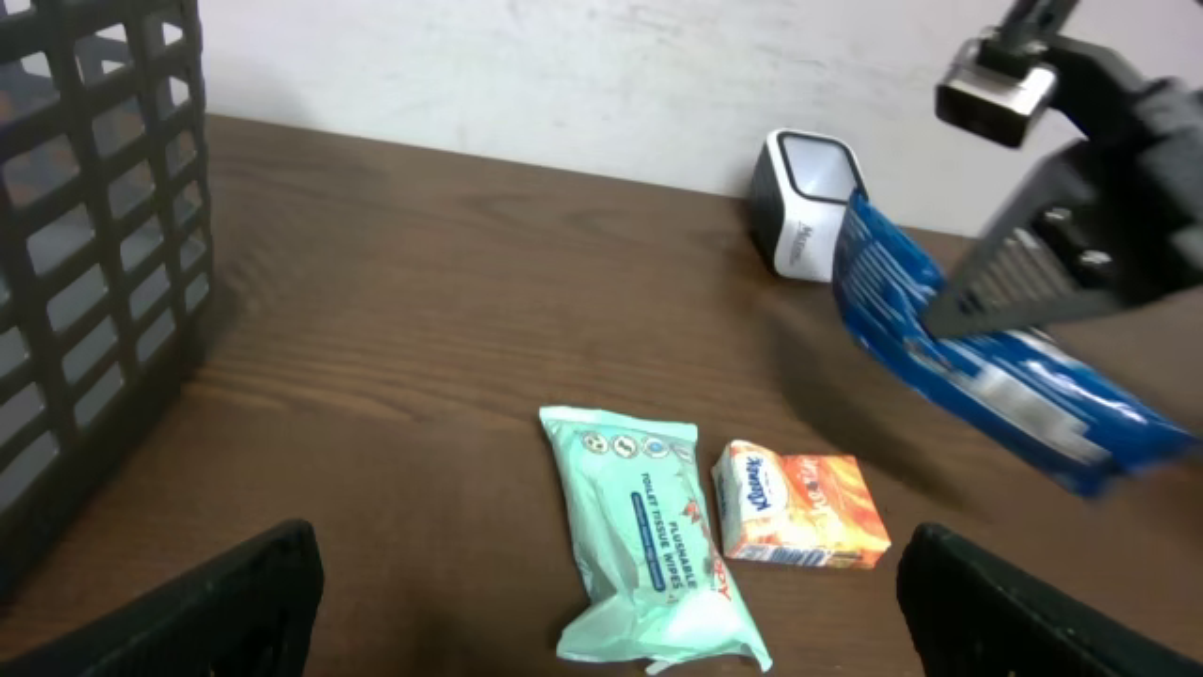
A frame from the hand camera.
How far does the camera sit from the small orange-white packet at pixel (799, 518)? About 27.6 cm from the camera.
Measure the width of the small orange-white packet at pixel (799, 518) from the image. Maybe 5.1 cm.
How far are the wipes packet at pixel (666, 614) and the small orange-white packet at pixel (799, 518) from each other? It comes to 8.3 cm.
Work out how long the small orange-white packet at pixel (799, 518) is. It's about 7.3 cm long.
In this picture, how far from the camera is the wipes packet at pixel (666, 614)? Estimated at 23.0 cm.
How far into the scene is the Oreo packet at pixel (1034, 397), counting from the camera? 23.3 cm from the camera.
